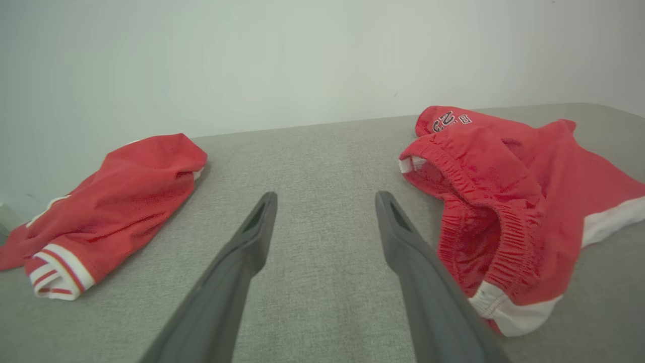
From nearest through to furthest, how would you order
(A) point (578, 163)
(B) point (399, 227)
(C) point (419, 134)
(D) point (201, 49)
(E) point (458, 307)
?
(E) point (458, 307) < (B) point (399, 227) < (A) point (578, 163) < (C) point (419, 134) < (D) point (201, 49)

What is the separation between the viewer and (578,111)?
420 mm

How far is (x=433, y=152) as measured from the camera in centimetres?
23.4

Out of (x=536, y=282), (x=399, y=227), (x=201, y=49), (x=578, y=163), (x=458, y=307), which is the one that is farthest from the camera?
(x=201, y=49)

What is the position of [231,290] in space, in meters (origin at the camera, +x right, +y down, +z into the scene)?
(-0.026, 0.027, 0.068)

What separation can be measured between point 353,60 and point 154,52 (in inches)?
17.91

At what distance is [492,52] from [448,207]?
632 mm

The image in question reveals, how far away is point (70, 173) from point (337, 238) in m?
0.855

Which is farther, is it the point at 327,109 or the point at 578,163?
the point at 327,109

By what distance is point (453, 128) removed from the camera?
0.803 feet

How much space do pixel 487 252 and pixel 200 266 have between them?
0.237 metres

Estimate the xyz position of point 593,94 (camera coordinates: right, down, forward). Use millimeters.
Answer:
(802, -296, 691)

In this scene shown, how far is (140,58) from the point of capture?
21.05 inches

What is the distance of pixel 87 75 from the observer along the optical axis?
1.766 ft

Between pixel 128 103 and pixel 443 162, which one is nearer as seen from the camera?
pixel 443 162

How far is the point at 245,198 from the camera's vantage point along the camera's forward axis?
10.99 inches

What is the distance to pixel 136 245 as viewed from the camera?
0.739 feet

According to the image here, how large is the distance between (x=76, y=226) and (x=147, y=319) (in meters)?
0.117

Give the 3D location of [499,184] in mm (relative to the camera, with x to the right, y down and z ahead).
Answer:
(141, -7, 196)

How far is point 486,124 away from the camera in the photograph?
257mm

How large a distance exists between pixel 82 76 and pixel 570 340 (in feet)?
2.953

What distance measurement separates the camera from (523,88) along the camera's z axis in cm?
66.6

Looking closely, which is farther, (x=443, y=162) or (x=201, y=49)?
(x=201, y=49)
